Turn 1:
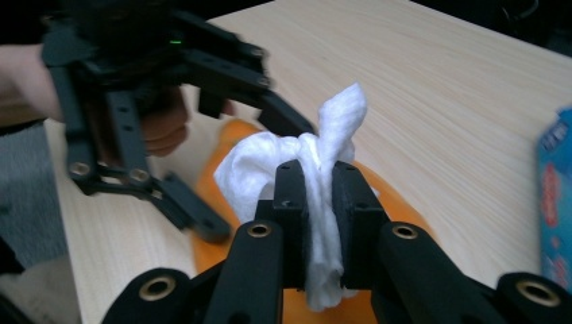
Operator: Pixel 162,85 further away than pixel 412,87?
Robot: No
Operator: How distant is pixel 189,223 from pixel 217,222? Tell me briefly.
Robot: approx 2.3 cm
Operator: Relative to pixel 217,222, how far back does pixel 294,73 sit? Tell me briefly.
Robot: 27.4 cm.
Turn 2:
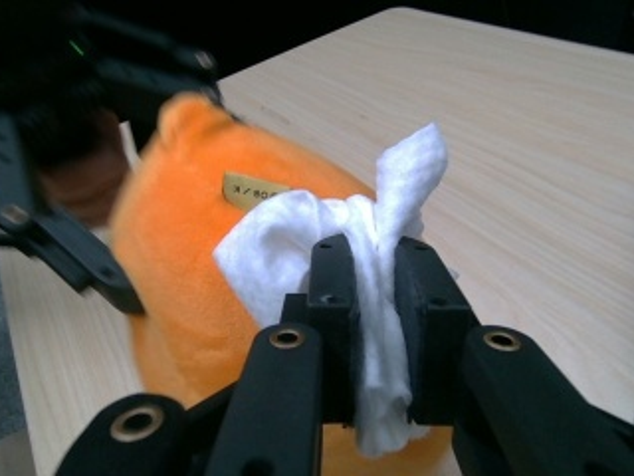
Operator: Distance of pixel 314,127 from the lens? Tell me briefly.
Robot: Roughly 43.0 cm.
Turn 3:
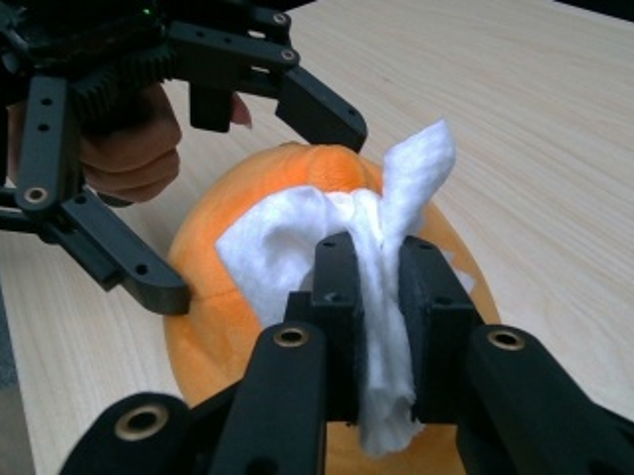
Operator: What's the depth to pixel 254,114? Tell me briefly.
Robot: That's 38.8 cm.
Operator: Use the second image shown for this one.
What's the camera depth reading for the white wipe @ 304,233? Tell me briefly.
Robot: 9.6 cm or so.
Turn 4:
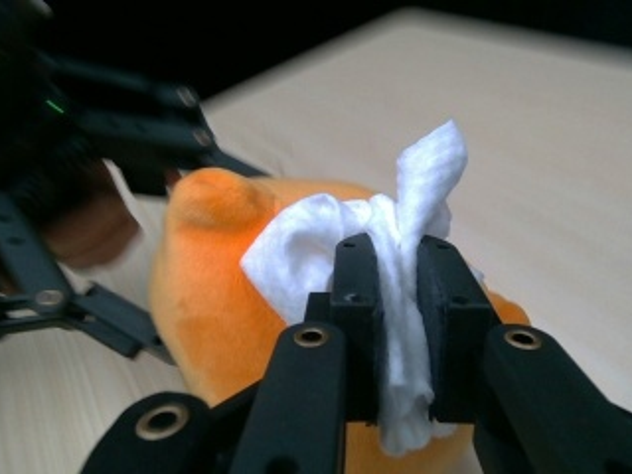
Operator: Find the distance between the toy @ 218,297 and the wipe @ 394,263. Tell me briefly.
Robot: roughly 5.4 cm
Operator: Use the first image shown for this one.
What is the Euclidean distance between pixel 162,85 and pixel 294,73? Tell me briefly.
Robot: 24.6 cm or so.
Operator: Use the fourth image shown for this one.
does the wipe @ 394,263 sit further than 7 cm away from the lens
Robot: Yes
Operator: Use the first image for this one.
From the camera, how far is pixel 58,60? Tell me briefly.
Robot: I'd say 13.8 cm.
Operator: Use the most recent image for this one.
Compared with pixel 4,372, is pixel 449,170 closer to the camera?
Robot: Yes
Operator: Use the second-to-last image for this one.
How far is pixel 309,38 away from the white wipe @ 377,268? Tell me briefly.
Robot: It comes to 45.2 cm.
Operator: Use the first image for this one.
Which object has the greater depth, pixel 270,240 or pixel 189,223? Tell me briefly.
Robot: That would be pixel 189,223.
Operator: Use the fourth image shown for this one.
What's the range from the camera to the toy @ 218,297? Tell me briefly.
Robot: Somewhere near 12.5 cm.
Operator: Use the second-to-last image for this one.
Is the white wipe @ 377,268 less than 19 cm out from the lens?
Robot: Yes
